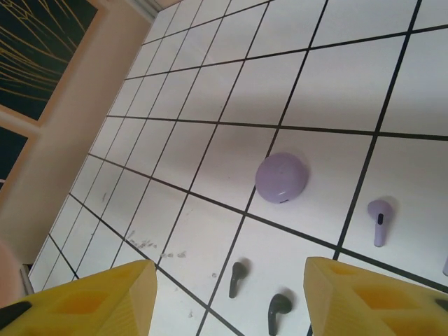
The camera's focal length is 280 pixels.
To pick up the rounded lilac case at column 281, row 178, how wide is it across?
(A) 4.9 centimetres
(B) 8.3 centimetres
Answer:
(A) 4.9 centimetres
